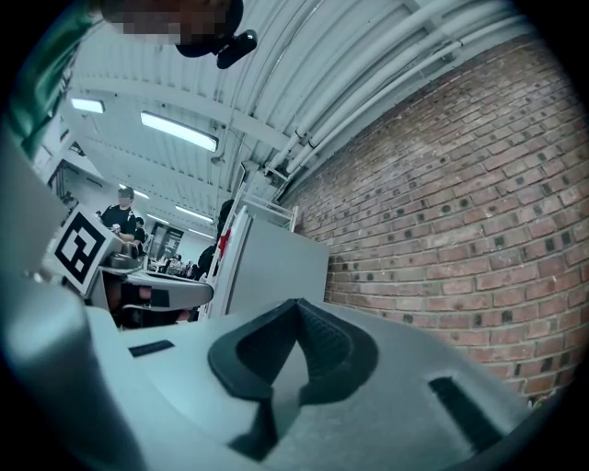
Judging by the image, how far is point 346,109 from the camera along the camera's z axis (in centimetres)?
85.8

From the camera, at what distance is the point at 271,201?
235.8 cm

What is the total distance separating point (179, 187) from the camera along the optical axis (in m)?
2.97

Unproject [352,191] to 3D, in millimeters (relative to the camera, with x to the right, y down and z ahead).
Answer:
(409, -272, 913)

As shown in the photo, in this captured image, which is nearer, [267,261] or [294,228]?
[267,261]

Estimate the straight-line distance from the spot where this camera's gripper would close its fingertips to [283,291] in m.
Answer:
0.56

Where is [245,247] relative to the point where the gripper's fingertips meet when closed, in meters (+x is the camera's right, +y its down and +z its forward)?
(-0.205, 0.022, 0.465)

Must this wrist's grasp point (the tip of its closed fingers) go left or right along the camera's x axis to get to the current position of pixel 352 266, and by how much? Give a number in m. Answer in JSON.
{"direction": "right", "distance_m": 0.325}

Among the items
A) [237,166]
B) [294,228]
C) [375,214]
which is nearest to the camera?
[375,214]

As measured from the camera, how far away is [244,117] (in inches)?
53.24

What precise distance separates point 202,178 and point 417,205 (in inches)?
138.44

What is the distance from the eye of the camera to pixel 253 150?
1902mm

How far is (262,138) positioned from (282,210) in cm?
96.9

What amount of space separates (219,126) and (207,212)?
3271 millimetres

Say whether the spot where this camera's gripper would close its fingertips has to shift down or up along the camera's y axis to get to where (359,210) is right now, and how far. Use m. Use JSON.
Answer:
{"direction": "up", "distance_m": 0.179}

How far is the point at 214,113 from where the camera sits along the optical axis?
3.857 feet

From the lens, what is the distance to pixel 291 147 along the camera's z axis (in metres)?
1.33

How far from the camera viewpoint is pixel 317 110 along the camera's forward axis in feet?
3.08

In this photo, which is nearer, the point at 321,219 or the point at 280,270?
the point at 280,270

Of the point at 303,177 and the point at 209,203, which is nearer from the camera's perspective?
the point at 303,177

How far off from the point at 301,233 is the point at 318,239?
0.31 metres

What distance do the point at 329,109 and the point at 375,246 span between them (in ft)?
4.55

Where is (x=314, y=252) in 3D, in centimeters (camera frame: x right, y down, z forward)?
(10.9, 12.4, 76.1)

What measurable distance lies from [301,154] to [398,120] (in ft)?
3.17

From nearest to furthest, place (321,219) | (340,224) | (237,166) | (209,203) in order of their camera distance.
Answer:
(340,224) → (321,219) → (237,166) → (209,203)

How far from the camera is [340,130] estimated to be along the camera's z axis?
3.376 feet

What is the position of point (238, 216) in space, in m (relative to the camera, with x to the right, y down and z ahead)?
(-0.270, -0.066, 0.639)
